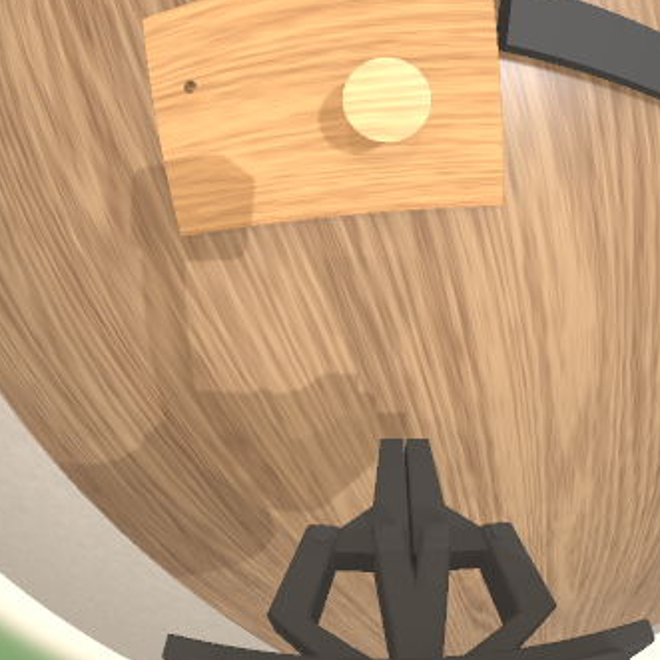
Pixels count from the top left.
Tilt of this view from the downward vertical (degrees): 31
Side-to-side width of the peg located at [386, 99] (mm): 23
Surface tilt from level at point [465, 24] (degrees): 0
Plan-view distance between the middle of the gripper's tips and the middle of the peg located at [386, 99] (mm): 94
